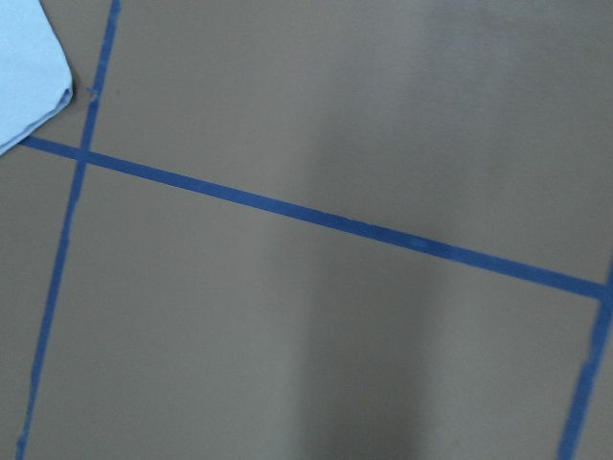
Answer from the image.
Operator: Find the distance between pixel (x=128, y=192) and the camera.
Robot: 361 millimeters
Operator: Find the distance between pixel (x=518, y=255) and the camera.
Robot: 293 millimeters
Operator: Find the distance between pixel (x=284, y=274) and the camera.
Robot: 330 millimeters
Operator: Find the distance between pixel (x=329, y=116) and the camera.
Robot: 321 millimeters
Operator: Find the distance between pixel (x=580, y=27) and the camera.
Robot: 283 millimeters
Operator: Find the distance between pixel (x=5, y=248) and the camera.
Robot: 391 millimeters
